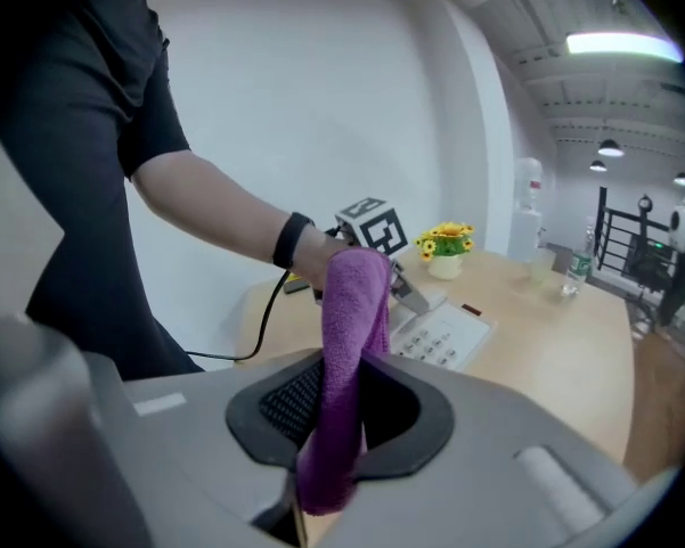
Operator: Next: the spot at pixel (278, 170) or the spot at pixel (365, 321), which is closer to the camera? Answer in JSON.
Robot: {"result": "spot at pixel (365, 321)"}
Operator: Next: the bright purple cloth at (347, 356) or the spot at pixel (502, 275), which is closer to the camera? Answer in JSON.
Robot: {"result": "bright purple cloth at (347, 356)"}
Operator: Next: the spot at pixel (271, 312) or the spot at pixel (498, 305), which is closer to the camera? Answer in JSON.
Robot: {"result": "spot at pixel (498, 305)"}
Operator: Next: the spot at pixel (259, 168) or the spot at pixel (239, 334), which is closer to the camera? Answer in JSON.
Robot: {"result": "spot at pixel (239, 334)"}
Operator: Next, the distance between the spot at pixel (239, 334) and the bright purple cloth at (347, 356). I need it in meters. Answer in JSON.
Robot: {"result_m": 0.445}
